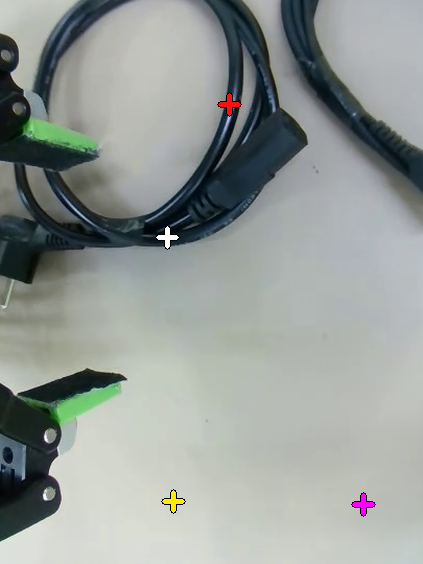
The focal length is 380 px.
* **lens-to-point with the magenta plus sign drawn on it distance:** 17.3 centimeters.
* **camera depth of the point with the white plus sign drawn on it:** 17.3 centimeters.
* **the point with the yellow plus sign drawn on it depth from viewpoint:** 20.8 centimeters.
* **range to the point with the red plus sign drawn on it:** 15.4 centimeters.
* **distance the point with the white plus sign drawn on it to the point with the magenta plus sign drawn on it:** 17.8 centimeters.
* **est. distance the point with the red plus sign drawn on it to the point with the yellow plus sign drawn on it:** 22.3 centimeters.
